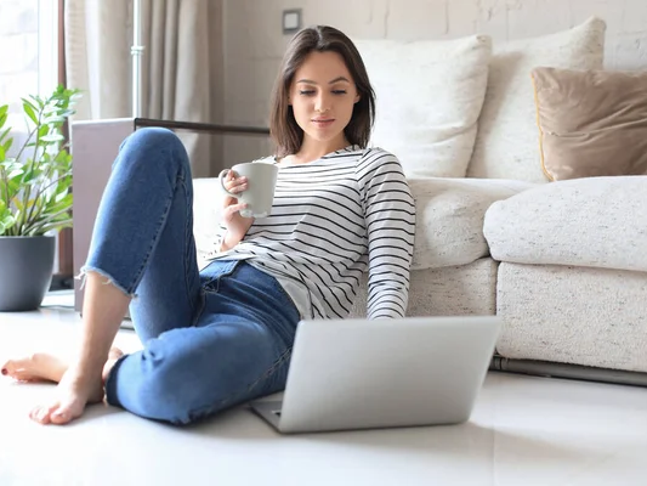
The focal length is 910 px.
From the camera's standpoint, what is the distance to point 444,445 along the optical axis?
1354 mm

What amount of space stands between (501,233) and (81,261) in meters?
1.30

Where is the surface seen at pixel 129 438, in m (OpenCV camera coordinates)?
(-0.29, 0.29, 1.35)

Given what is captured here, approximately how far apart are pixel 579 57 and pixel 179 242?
5.05 ft

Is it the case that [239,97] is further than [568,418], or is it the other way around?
[239,97]

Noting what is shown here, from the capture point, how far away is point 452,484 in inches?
46.2

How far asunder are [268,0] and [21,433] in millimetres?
2534

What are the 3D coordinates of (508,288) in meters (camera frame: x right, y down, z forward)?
(0.38, 0.09, 1.88)

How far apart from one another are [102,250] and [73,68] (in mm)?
2061

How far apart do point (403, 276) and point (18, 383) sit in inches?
30.3

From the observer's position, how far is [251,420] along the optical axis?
1.47 m

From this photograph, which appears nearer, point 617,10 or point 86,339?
point 86,339

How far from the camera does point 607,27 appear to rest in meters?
2.85

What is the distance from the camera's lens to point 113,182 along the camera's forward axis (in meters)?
1.43

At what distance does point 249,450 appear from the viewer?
1306 millimetres

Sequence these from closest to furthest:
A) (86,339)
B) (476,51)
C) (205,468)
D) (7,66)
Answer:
(205,468)
(86,339)
(476,51)
(7,66)

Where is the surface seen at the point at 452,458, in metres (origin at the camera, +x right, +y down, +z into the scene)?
(0.18, 0.31, 1.29)

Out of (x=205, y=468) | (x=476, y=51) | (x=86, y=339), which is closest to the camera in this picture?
(x=205, y=468)

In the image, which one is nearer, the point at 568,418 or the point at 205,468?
the point at 205,468

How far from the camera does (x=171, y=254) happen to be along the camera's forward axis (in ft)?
4.89

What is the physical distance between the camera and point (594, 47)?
259cm

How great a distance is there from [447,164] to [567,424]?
4.07ft

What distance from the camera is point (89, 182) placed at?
2.58 m
